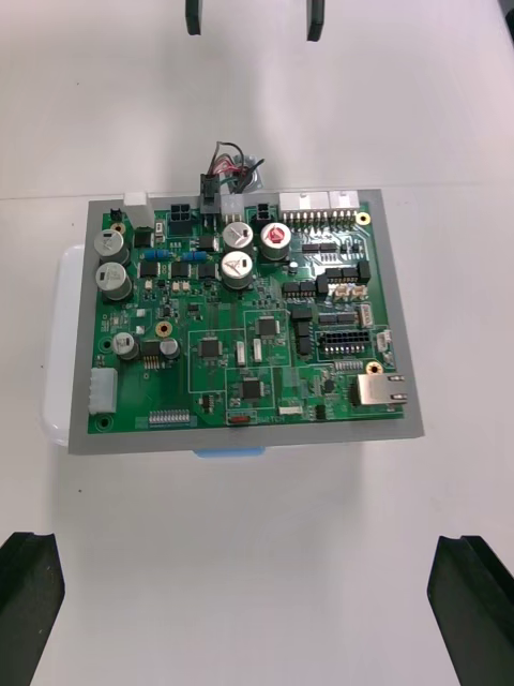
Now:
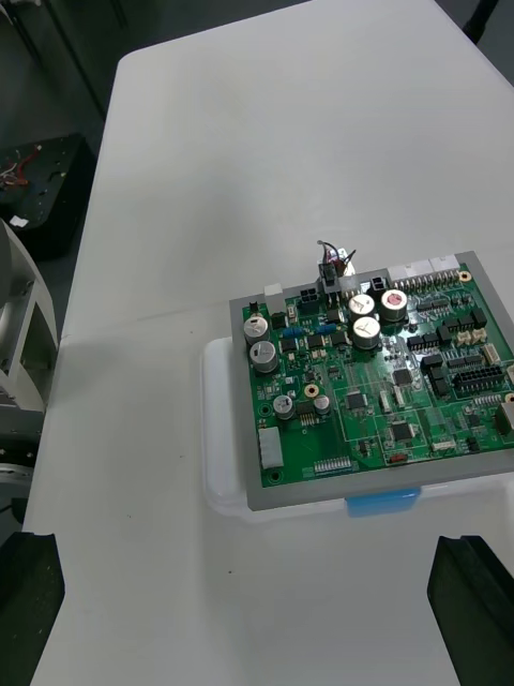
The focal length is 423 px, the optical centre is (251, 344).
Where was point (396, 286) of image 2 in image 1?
[284, 218]
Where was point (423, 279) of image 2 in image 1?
[316, 214]
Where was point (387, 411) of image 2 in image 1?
[241, 364]
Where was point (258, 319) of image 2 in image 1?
[113, 234]
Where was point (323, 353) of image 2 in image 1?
[186, 286]
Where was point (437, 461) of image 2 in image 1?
[280, 426]
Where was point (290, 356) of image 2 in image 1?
[147, 284]
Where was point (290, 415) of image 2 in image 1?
[133, 355]
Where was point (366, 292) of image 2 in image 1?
[249, 219]
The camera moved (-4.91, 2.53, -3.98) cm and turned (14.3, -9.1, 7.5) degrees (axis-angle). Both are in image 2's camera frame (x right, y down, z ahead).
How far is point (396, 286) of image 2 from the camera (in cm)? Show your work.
Match in image 1: (284, 218)
Lens distortion: small
With the camera's turn undone = (284, 218) rotated by (-14.3, 9.1, -7.5) degrees = (340, 318)
Disparity in x = 340 - 396 = -56 px
Pixels from centre = 340 - 251 = 89 px
Depth = (focal length · move right - pixels from centre · move ahead) / disparity = (423 · (-4.91) - 89 · (-3.98)) / (-56) = (-2076.93 - (-354.22)) / (-56) = -1722.71 / (-56) = 30.8 cm
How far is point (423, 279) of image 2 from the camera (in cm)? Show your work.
Match in image 1: (316, 214)
Lens distortion: small
With the camera's turn undone = (316, 214) rotated by (-14.3, 9.1, -7.5) degrees = (372, 309)
Disparity in x = 372 - 423 = -51 px
Pixels from centre = 372 - 251 = 121 px
Depth = (focal length · move right - pixels from centre · move ahead) / disparity = (423 · (-4.91) - 121 · (-3.98)) / (-51) = (-2076.93 - (-481.58)) / (-51) = -1595.35 / (-51) = 31.3 cm
